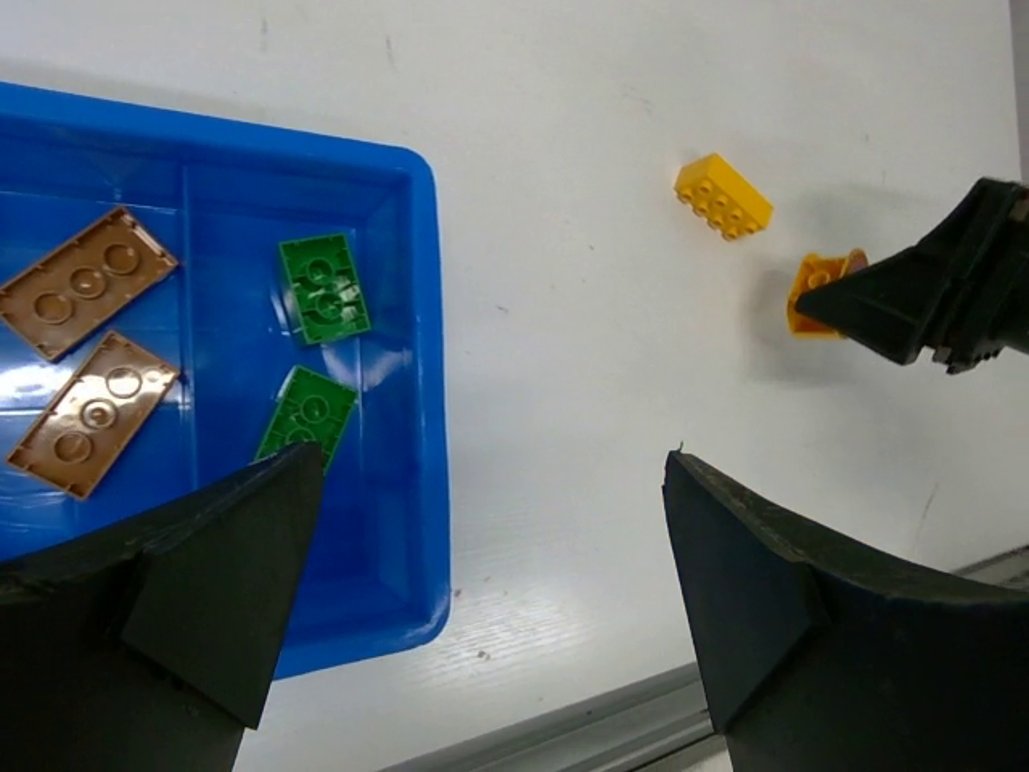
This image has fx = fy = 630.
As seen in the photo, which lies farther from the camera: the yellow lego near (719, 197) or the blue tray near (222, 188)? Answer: the yellow lego
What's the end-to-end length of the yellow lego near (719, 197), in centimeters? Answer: 6.6cm
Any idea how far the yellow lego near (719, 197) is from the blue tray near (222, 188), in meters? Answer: 0.310m
